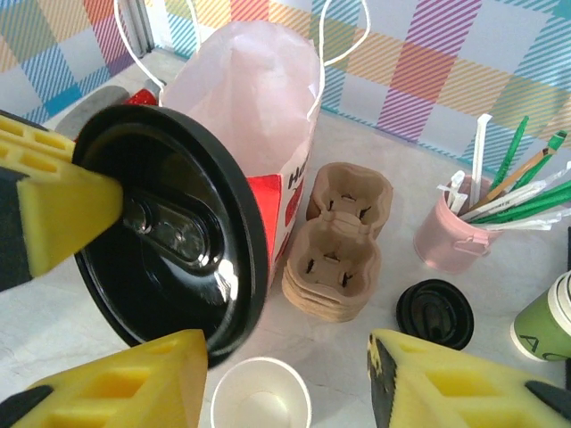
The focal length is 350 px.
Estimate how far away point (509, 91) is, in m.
0.561
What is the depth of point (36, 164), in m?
0.113
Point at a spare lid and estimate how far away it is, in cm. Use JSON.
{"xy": [434, 312], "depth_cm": 45.2}
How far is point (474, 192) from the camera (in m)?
0.484
